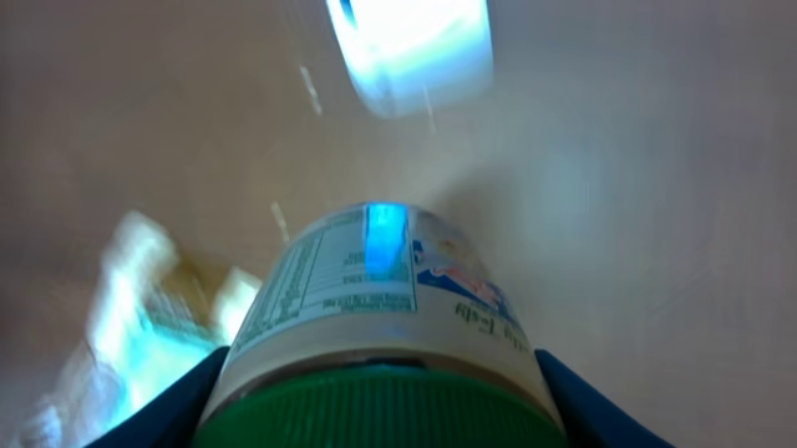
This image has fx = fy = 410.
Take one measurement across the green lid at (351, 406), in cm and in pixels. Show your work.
Real span ≈ 4.8 cm
Edge pixels: (231, 406), (531, 406)
Apparent span = 531 - 231 = 300 px
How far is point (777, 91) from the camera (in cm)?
24.5
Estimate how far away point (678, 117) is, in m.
0.257
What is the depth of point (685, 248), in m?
0.255
